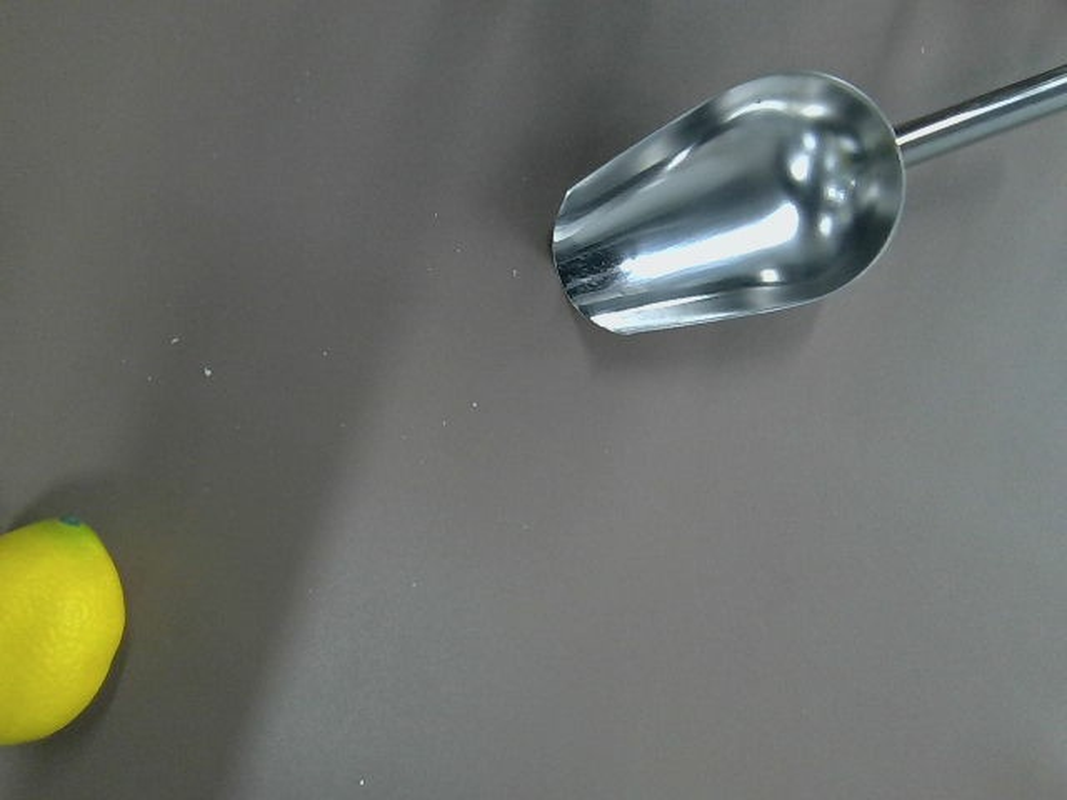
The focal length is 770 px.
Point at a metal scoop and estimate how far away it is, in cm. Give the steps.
Location: (736, 200)
Opposite edges: (764, 77), (862, 273)
Span in the image = sqrt((862 - 764)^2 + (273 - 77)^2) = 219 px
True span: about 9.2 cm
Depth = focal length * true span / span in the image = 770 * 9.2 / 219 = 32.3 cm
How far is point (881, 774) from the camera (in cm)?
37.1
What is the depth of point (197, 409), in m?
0.336
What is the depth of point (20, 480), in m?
0.330
